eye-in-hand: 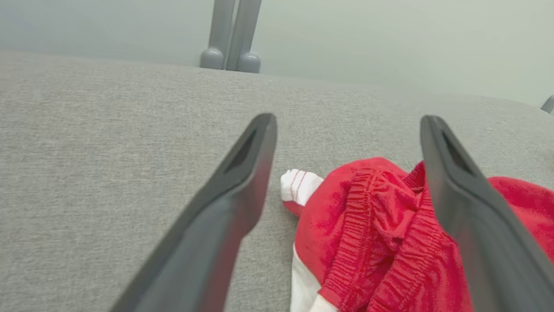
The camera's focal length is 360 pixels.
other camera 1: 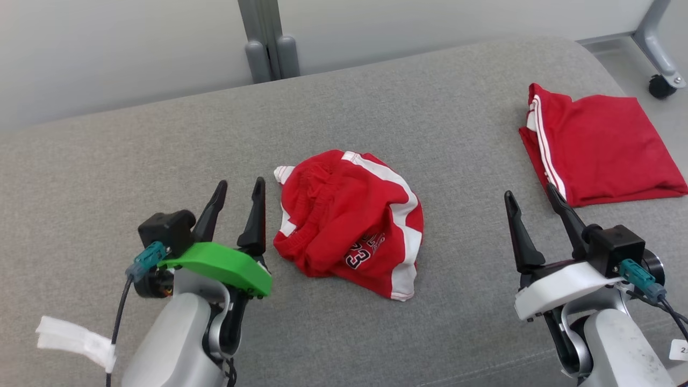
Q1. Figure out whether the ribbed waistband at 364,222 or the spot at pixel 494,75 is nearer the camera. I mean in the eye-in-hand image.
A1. The ribbed waistband at 364,222

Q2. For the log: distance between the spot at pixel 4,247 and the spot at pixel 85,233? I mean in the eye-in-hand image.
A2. Around 36 millimeters

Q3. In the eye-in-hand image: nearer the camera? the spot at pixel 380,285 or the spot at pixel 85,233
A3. The spot at pixel 380,285

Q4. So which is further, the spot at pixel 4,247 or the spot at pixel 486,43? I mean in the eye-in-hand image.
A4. The spot at pixel 486,43

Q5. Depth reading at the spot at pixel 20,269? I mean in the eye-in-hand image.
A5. Around 199 millimeters

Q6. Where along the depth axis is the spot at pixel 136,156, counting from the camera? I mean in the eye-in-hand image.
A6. Around 266 millimeters

